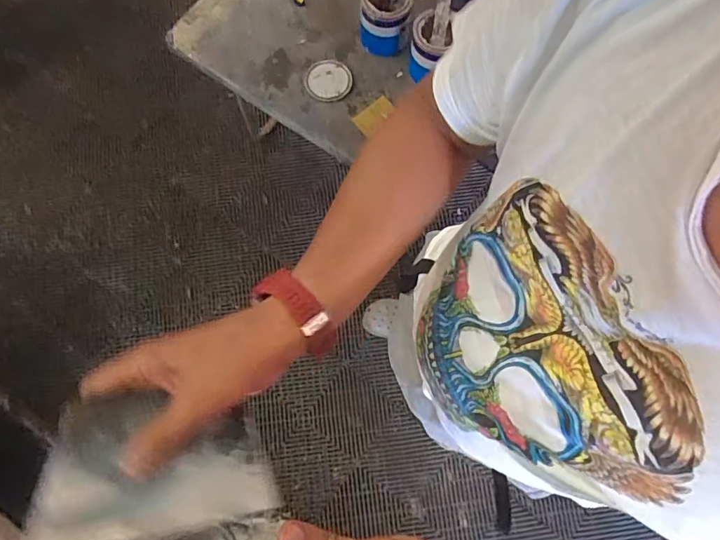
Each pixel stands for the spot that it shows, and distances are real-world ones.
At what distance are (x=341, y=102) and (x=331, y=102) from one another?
21mm

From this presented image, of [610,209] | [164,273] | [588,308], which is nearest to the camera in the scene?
[610,209]

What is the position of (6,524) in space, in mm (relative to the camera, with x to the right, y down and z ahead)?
(-757, 545, 1068)

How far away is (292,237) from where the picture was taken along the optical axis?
5.206ft

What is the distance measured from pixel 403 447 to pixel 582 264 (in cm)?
129.8

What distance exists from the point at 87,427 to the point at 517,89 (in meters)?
0.368

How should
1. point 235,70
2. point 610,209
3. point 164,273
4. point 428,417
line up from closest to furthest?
1. point 610,209
2. point 428,417
3. point 235,70
4. point 164,273

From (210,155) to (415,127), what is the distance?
52.53 inches

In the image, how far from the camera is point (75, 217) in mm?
1593

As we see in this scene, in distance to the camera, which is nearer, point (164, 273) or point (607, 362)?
point (607, 362)

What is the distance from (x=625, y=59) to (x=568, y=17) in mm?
42

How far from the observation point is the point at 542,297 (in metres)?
0.308

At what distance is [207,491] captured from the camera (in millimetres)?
338

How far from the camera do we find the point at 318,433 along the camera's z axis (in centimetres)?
144.6

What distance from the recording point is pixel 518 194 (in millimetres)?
302

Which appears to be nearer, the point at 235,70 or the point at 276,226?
the point at 235,70

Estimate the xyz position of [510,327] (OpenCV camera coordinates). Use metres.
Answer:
(0.112, 0.043, 0.352)

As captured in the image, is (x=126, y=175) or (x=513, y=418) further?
(x=126, y=175)

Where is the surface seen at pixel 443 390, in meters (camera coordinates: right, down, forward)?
(0.079, 0.115, 0.456)

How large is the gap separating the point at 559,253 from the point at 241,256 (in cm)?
137.3

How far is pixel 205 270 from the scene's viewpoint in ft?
5.039

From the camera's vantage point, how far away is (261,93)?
3.364ft

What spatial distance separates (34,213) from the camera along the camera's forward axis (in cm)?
154.4
